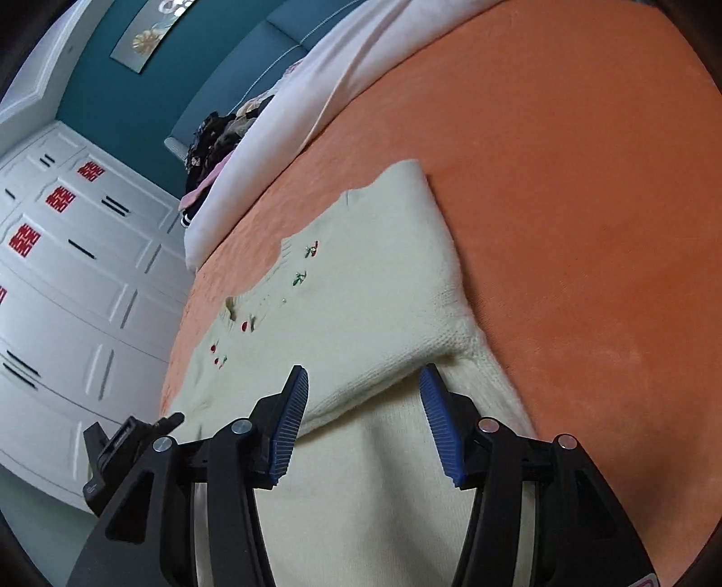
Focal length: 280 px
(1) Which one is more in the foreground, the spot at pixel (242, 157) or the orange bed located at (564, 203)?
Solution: orange bed located at (564, 203)
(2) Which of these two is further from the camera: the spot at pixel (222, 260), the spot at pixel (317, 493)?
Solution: spot at pixel (222, 260)
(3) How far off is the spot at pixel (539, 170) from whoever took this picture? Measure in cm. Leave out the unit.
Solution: 14.7
